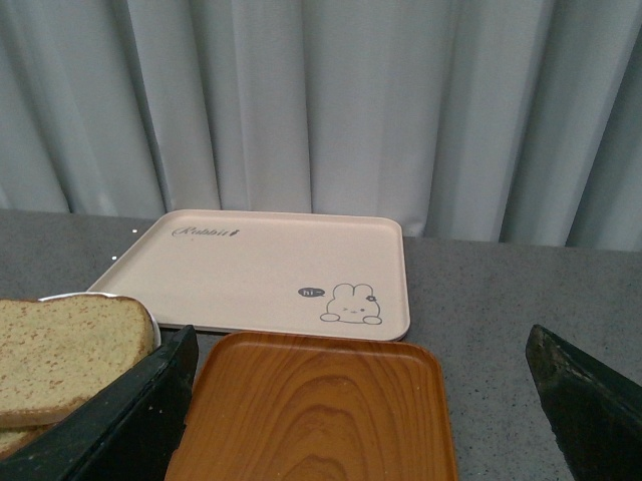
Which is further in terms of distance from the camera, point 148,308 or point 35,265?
point 35,265

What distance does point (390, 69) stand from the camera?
1.641 ft

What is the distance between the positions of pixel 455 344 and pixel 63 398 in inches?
13.95

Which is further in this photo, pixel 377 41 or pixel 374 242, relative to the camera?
pixel 374 242

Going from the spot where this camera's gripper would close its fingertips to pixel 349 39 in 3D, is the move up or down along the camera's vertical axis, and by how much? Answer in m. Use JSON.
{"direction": "up", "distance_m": 0.277}

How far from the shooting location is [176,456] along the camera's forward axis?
312mm

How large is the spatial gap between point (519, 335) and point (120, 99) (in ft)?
1.964

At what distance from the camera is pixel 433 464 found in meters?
0.304

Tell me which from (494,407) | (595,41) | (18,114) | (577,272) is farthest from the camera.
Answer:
(18,114)

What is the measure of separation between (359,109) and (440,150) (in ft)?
0.424

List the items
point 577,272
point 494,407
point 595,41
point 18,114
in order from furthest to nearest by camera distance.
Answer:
point 18,114, point 577,272, point 595,41, point 494,407

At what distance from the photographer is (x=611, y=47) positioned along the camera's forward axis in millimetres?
448

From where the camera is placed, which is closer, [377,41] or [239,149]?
[377,41]

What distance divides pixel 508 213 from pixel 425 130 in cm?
19.3

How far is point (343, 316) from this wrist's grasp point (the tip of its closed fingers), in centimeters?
35.8

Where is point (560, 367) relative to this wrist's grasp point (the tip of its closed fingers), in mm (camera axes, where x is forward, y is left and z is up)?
(-15, -44, -4)

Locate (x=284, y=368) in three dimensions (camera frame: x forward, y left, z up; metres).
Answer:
(0.387, 0.036, -0.119)

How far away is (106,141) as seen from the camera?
1.969ft

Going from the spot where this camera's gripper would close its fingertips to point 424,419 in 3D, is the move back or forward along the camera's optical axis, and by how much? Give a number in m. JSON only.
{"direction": "forward", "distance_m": 0.236}

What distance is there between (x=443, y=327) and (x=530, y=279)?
0.161 metres

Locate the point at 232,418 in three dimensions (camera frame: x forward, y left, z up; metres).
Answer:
(0.341, 0.077, -0.149)

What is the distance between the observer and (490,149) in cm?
53.5

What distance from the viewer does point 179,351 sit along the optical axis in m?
0.088

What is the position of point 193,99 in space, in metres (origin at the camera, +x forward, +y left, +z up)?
(0.552, 0.178, 0.202)

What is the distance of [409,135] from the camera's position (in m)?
0.540

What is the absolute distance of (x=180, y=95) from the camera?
1.785 feet

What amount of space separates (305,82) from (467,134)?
0.751ft
